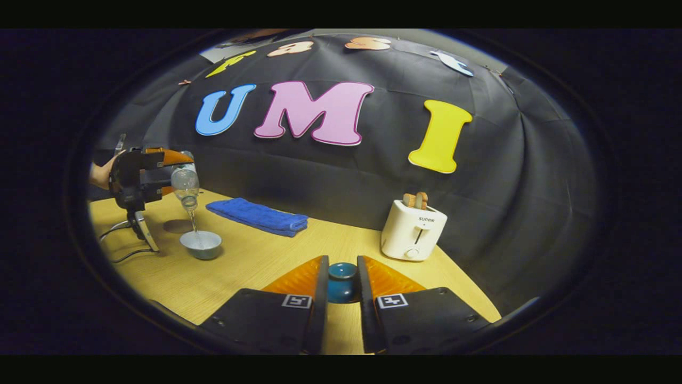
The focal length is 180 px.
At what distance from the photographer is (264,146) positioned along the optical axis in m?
0.552

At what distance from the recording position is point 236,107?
1.748 feet

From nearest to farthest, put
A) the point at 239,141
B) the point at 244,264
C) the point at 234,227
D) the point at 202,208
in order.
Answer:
the point at 244,264
the point at 234,227
the point at 202,208
the point at 239,141

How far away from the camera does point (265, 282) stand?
219 millimetres

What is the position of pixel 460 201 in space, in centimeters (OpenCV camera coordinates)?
(40.2, 2.1, 47.6)

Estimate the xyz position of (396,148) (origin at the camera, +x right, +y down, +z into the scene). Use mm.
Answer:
(169, -171, 493)

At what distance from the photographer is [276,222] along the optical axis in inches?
18.13

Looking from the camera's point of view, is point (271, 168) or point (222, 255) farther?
point (271, 168)

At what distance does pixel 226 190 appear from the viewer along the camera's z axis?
62.0 centimetres

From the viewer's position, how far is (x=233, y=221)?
42.9 centimetres

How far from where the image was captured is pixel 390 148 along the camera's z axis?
496mm

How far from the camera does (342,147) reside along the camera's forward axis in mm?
519

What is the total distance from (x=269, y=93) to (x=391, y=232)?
0.711 meters

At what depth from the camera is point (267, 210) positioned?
1.800 feet

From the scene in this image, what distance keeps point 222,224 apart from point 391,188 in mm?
522

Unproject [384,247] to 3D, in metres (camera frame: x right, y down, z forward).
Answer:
(0.100, 0.136, 0.372)

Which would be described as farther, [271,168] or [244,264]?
[271,168]

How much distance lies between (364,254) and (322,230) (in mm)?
168

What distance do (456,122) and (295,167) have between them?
23.26 inches

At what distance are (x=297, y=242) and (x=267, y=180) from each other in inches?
12.36

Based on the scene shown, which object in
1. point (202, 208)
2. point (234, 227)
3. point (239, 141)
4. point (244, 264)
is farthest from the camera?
point (239, 141)

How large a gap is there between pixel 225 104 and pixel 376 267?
0.883 meters

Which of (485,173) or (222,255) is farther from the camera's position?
(485,173)
